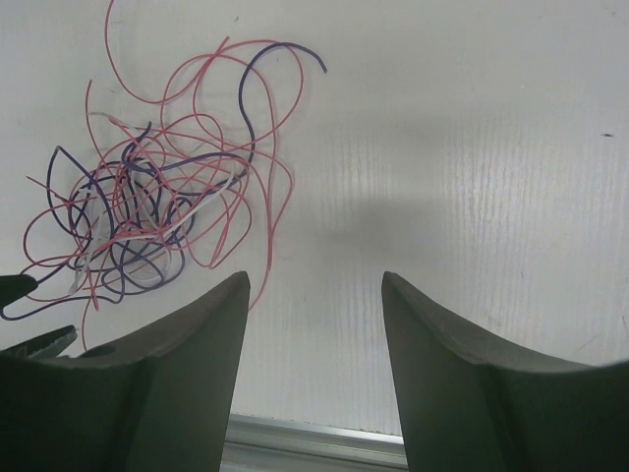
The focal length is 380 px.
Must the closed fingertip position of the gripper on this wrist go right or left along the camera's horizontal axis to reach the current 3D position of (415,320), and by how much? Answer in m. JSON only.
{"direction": "right", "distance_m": 0.026}

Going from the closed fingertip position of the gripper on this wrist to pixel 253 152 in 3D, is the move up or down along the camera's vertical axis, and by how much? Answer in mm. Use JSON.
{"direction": "up", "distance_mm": 69}

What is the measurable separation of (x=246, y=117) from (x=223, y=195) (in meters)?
0.05

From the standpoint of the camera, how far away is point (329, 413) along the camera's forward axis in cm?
25.2

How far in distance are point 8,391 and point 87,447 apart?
0.061 feet

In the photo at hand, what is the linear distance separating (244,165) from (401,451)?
0.21 meters

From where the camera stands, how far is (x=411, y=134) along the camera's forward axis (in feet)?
0.71

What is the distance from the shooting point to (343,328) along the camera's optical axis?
0.793 ft

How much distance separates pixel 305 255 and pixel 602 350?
0.17m

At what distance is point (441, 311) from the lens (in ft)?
0.34

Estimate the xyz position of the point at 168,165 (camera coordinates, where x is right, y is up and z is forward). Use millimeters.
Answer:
(-101, 47, 257)

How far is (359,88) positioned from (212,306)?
0.16 metres

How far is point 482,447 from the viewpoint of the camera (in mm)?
65

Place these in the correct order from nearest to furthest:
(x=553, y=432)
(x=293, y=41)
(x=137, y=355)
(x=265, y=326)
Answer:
(x=553, y=432) < (x=137, y=355) < (x=293, y=41) < (x=265, y=326)

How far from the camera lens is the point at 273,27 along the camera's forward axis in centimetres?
23.1

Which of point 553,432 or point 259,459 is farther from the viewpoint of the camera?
point 259,459

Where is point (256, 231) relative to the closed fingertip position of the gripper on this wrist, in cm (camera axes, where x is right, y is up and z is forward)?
(-3.9, 2.0, 9.8)

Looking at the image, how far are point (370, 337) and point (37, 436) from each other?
21.0 centimetres

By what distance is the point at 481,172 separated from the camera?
21.0 centimetres

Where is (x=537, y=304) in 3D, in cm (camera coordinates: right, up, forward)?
(12.1, -3.8, 21.1)

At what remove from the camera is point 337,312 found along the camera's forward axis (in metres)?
0.24

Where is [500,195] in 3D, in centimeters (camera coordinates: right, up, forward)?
(9.9, 2.2, 20.8)

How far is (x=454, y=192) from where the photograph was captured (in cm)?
21.4

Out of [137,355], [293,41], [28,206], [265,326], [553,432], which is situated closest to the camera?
[553,432]

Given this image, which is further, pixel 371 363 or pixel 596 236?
pixel 371 363

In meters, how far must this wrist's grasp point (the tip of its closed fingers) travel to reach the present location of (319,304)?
0.10

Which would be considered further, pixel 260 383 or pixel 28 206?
pixel 28 206
